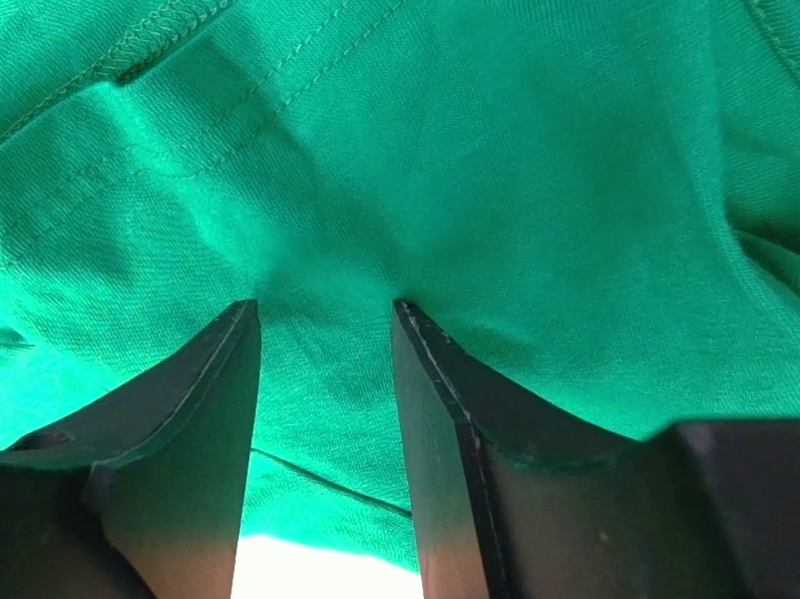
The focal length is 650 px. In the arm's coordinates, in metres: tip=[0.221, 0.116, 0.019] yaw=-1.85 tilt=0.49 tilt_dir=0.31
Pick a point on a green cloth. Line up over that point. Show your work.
Green cloth: pixel (567, 110)
Where the gripper would land: (332, 308)
Offset right in the picture ≈ 0.046 m
Offset up in the picture ≈ 0.050 m
Picture right, in the arm's axes = (cos(yaw), sin(yaw)) = (cos(-1.85), sin(-1.85)) = (-0.276, -0.961)
Picture up, in the arm's axes = (-sin(yaw), cos(yaw)) = (0.961, -0.276)
Move = offset right × picture right + offset up × picture up = 0.046 × (-0.276, -0.961) + 0.050 × (0.961, -0.276) = (0.035, -0.058) m
New position = tip + move = (0.221, 0.116) + (0.035, -0.058) = (0.256, 0.058) m
Length of the move = √(0.035² + (-0.058)²) = 0.068 m
Already lined up (within 0.02 m)? 0.068 ≥ 0.02, so no
